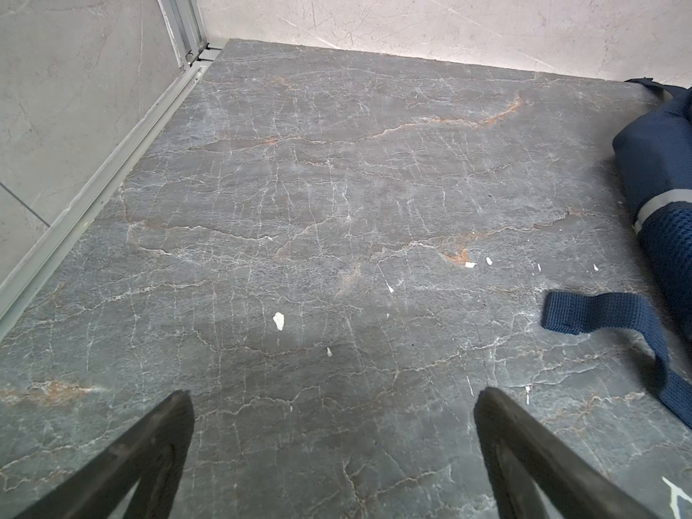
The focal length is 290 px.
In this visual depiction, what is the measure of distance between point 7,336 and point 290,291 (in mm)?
157

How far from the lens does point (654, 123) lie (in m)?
0.234

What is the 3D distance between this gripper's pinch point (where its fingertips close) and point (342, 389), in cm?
6.1

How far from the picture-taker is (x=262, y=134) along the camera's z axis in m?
0.254

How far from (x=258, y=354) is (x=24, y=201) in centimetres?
23.8

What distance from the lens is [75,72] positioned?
0.804 ft

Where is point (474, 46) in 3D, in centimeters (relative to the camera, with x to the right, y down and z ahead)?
(16.1, -25.2, 36.2)

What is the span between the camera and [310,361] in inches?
6.32

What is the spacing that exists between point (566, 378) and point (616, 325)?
0.115ft

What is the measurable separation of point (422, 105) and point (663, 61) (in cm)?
32.5

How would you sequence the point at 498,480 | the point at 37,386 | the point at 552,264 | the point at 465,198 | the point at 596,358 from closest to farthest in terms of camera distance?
the point at 498,480 → the point at 37,386 → the point at 596,358 → the point at 552,264 → the point at 465,198

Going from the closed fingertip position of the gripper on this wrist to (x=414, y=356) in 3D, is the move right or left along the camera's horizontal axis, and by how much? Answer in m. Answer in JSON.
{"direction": "right", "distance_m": 0.043}

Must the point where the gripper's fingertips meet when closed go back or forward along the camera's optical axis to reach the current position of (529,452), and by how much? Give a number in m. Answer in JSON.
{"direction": "back", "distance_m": 0.026}

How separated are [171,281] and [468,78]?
34.8cm

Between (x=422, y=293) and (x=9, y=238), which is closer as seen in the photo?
(x=422, y=293)

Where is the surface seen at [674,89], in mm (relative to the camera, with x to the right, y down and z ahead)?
(364, -176, 329)

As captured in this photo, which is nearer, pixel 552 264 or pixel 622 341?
pixel 622 341

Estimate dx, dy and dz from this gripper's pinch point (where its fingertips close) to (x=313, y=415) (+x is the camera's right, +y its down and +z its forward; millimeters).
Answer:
(-12, 26, 52)

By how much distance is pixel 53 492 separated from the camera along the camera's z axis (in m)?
0.049

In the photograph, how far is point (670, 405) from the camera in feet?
0.515

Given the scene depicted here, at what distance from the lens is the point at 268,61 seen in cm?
32.2

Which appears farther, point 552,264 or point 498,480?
point 552,264

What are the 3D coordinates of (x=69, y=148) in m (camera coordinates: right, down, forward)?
(-0.251, -0.095, 0.250)

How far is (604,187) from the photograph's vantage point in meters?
0.243

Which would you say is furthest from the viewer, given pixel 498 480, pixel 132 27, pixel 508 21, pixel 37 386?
pixel 508 21

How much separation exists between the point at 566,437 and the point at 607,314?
0.207 feet

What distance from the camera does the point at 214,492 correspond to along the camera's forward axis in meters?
0.130
